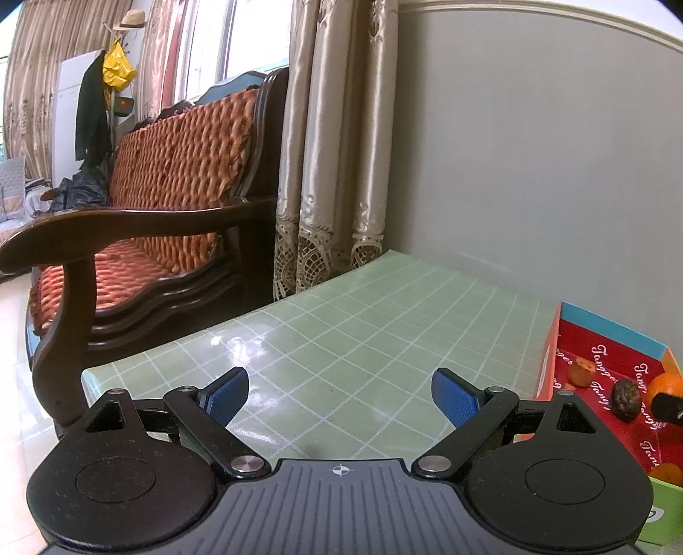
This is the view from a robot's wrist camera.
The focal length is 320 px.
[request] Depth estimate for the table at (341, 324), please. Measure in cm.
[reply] Roughly 33.0 cm.
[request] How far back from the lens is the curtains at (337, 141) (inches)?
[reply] Roughly 20.4 in.
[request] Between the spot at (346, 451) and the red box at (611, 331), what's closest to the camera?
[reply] The spot at (346, 451).
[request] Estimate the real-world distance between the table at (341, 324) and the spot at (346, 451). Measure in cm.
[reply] Roughly 15.9 cm.
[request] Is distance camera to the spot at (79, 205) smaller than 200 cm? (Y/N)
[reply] Y.
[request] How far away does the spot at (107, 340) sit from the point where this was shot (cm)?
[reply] Roughly 46.6 cm.
